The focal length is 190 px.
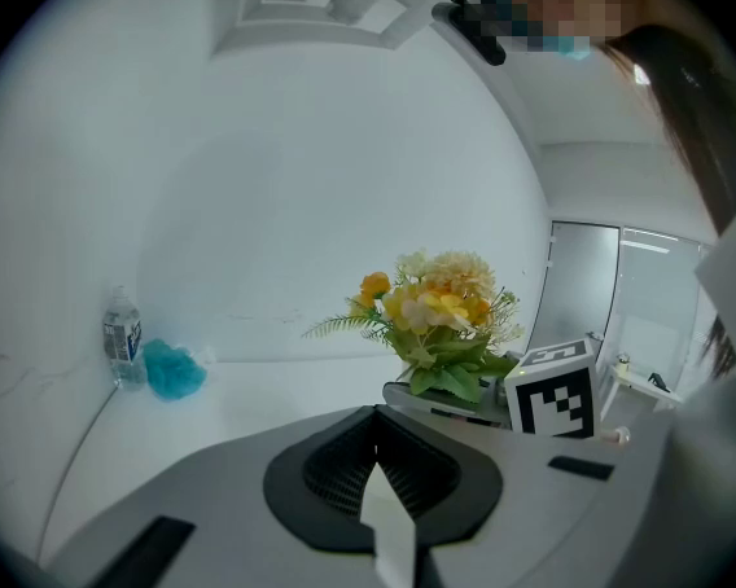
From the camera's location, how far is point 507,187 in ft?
3.224

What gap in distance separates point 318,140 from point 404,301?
49.5 cm

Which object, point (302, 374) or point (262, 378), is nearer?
point (262, 378)

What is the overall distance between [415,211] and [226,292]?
23.69 inches

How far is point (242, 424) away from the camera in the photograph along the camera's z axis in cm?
25.9

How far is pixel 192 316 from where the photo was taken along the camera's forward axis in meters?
0.352

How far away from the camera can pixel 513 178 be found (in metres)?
1.027

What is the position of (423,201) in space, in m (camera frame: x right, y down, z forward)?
(0.191, -0.325, 0.637)

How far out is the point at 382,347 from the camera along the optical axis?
0.666m

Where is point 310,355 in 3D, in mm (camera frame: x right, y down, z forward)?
(-165, 175, 530)

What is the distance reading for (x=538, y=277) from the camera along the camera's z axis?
5.354 feet

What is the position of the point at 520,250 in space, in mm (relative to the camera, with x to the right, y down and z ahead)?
(1117, -331, 1217)

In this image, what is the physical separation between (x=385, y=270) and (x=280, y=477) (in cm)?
58.6

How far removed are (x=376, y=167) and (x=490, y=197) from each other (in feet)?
2.384

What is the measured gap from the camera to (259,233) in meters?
0.405

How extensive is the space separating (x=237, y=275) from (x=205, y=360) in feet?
0.743

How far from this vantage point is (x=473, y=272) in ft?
0.531

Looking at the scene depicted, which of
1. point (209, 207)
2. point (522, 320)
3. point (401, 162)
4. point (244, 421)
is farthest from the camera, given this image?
point (522, 320)

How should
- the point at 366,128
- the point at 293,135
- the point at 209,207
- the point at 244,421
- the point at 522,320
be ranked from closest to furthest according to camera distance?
the point at 244,421
the point at 209,207
the point at 293,135
the point at 366,128
the point at 522,320

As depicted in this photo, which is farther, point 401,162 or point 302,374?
point 401,162

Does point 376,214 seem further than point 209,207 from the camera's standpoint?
Yes

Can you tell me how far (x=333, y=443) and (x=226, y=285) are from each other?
1.478ft

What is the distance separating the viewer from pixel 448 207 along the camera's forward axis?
0.716 metres
